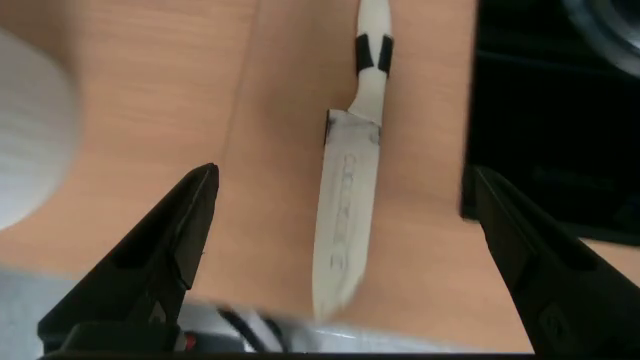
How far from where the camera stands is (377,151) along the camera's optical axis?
0.277m

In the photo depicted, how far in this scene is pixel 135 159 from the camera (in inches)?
11.04

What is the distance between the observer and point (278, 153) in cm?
28.5

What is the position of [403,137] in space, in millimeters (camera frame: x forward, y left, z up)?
(289, -76, 37)

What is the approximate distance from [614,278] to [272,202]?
0.756 feet

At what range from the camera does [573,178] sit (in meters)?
0.284

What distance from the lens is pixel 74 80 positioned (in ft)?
0.969

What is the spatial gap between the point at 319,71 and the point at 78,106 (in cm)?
21.9

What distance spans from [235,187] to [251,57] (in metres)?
0.124

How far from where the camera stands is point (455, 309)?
26.6 centimetres

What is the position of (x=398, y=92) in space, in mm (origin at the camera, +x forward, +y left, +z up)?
(298, -74, 79)

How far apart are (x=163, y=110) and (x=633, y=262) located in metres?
0.427

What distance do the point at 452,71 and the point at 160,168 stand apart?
278mm

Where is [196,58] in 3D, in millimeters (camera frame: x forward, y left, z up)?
(302, 113, 112)

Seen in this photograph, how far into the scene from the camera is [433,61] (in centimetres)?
30.5

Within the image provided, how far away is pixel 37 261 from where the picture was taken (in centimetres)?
26.4

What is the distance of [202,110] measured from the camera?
292 millimetres

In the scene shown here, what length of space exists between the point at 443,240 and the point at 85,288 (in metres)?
0.258
